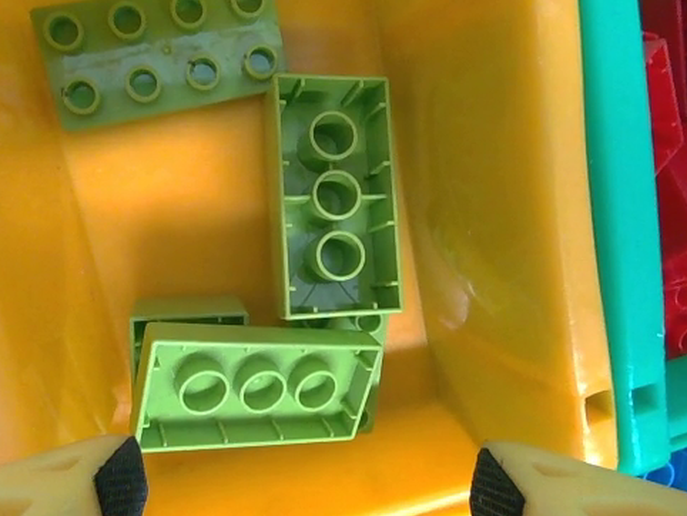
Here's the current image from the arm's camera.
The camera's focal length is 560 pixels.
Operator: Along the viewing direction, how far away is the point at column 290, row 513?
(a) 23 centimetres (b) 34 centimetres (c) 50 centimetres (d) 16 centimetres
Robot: d
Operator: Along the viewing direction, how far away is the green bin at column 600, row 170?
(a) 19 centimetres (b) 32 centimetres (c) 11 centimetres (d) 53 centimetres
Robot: c
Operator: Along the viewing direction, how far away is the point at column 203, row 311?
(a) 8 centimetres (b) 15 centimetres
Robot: b
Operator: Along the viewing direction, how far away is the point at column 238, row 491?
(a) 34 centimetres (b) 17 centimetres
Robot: b
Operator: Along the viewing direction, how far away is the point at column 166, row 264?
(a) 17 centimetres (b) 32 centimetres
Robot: a
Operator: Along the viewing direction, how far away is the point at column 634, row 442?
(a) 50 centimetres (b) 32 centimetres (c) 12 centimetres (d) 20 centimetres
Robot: c
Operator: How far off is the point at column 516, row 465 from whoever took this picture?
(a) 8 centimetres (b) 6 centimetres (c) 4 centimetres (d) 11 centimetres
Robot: a
